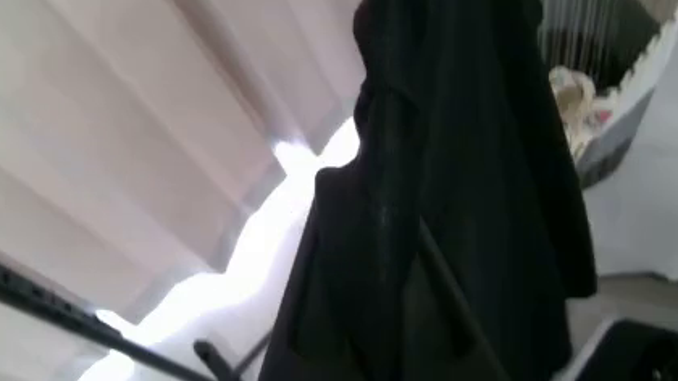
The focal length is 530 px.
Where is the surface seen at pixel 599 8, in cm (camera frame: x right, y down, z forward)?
(52.1, -36.3, 108.5)

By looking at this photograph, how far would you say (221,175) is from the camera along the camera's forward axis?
3.988 feet

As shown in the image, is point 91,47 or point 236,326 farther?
point 236,326

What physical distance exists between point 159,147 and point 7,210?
0.993 feet

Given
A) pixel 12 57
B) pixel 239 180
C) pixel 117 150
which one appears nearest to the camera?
pixel 12 57

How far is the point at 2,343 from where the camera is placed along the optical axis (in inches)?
40.12

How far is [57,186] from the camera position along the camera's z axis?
3.164 feet

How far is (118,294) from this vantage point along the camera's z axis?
1177mm

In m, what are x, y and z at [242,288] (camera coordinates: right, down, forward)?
(-0.227, 0.232, 1.223)

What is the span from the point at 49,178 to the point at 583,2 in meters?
1.112

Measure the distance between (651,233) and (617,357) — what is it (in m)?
0.405

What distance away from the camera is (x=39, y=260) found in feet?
3.331

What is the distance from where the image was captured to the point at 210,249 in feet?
4.083

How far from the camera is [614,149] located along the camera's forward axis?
989mm

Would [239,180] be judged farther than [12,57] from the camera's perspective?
Yes

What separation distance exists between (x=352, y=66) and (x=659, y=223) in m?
0.761

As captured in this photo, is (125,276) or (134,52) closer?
(134,52)

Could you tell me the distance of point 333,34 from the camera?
4.114 feet

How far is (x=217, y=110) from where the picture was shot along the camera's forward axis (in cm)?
113.4

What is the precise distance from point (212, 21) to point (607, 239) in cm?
89.0

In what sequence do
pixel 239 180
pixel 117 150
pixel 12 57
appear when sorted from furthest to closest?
pixel 239 180 > pixel 117 150 > pixel 12 57

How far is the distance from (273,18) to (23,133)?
54.4 centimetres

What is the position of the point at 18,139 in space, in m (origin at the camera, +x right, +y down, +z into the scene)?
(-0.553, -0.088, 0.878)
